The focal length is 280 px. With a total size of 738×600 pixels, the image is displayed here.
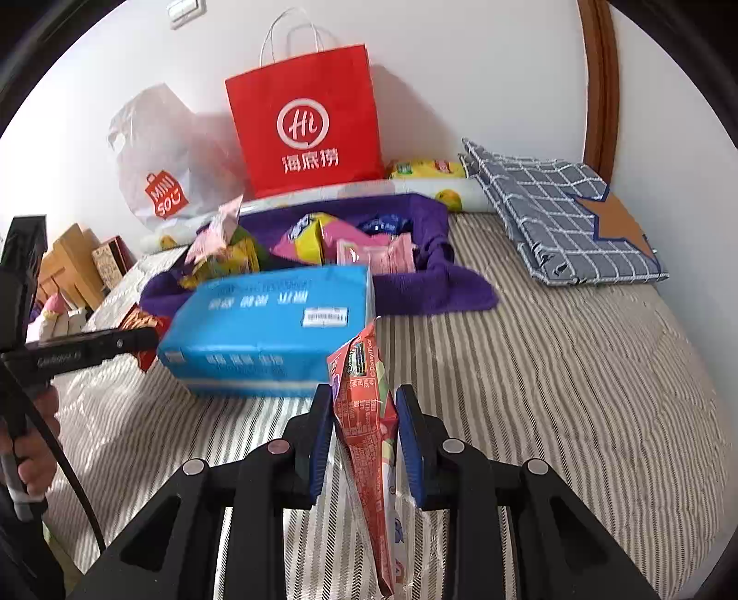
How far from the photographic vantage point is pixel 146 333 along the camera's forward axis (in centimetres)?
17.6

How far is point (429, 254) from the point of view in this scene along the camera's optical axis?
0.249 metres

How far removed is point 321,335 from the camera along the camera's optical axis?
0.519 feet

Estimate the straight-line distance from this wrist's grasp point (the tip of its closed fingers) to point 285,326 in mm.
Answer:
68

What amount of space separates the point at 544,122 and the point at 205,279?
2.082 feet

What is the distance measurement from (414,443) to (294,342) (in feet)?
0.313

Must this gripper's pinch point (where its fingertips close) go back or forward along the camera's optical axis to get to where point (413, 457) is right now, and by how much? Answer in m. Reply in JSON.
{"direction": "back", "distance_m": 0.049}

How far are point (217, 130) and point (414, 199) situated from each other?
42.5 centimetres

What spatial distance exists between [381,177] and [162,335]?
1.250ft

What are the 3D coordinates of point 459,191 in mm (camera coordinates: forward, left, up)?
(368, -139, 190)

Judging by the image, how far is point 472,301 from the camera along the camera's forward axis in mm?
239

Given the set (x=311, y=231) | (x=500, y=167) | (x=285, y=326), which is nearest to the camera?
(x=285, y=326)

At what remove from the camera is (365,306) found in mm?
174

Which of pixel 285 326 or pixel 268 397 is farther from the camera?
pixel 268 397

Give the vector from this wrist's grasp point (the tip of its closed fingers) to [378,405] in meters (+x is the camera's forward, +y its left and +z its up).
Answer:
(-0.023, -0.004, 0.004)

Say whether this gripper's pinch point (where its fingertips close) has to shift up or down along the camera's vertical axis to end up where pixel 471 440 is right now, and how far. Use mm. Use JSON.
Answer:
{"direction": "down", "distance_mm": 36}

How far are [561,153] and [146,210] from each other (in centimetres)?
86.3

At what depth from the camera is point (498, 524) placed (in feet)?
0.154

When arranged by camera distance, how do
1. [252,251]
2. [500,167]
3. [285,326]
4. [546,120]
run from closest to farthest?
[285,326], [252,251], [500,167], [546,120]

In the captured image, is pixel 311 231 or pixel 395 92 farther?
pixel 395 92

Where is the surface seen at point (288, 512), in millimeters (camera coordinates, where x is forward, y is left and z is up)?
(135, 45, -112)

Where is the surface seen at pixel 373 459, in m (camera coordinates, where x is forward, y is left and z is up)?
(0.099, -0.003, -0.052)

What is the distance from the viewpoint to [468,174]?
16.66 inches

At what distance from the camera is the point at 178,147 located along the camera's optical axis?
0.331m

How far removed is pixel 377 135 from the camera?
0.360 m

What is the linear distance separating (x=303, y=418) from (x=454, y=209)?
0.378 metres
